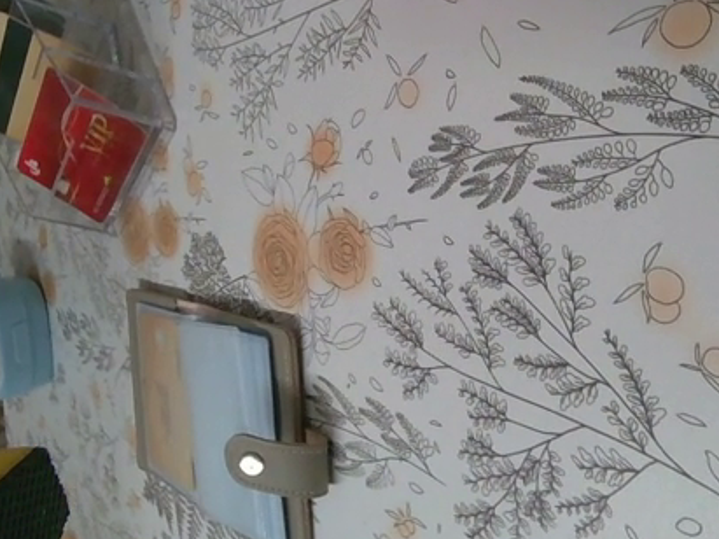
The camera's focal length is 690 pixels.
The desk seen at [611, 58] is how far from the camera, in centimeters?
16.0 centimetres
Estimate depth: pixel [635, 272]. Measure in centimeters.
16.4 centimetres
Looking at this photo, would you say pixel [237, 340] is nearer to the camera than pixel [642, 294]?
no
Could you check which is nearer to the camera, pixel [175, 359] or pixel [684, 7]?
pixel [684, 7]
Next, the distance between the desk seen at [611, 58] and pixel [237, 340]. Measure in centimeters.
19.4 centimetres
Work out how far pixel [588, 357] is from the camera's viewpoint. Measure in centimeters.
17.7 centimetres
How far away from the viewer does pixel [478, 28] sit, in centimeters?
18.9 centimetres
